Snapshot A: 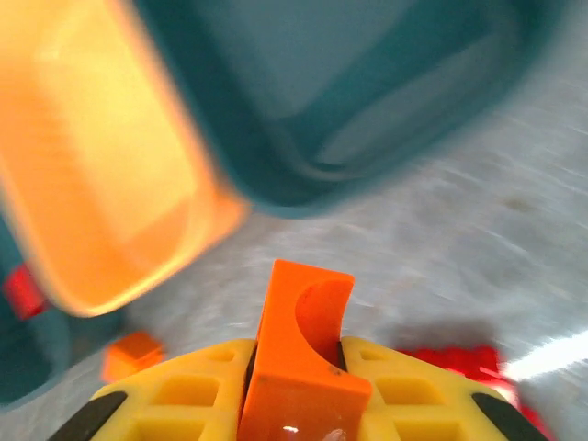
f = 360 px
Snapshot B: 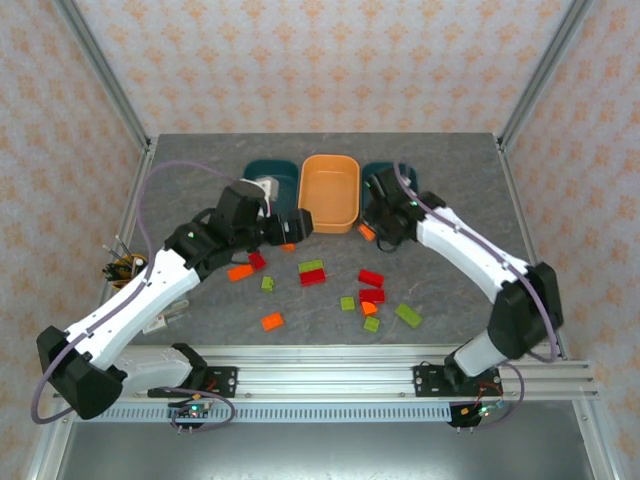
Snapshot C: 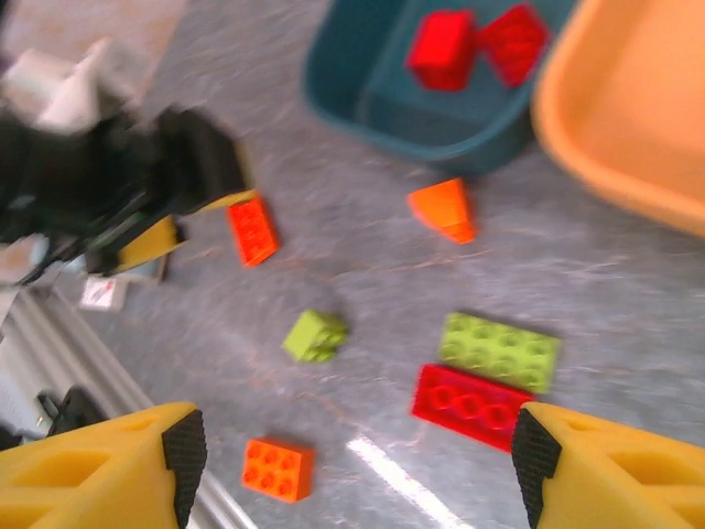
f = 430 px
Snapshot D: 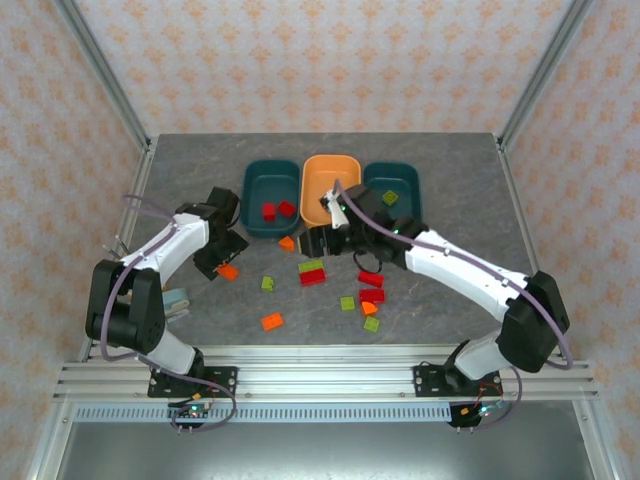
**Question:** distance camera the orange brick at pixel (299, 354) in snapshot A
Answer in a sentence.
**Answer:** It's roughly 64 millimetres from the lens.

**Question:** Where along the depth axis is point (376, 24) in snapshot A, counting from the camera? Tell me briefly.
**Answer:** Approximately 197 millimetres.

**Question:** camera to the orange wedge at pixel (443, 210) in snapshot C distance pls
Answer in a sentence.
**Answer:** It's 263 millimetres away.

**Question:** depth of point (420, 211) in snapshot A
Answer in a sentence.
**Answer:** I'd say 203 millimetres.

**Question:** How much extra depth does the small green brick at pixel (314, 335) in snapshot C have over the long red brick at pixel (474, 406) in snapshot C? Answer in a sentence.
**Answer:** The small green brick at pixel (314, 335) in snapshot C is farther by 49 millimetres.

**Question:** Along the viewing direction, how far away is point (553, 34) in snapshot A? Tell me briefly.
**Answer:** Close to 167 millimetres.

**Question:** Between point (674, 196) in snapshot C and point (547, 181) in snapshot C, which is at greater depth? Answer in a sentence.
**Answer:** My answer is point (547, 181) in snapshot C.

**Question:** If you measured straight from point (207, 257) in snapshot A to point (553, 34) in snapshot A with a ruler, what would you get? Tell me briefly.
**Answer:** Estimated: 244 millimetres.

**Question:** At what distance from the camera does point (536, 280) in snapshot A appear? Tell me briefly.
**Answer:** About 184 millimetres.

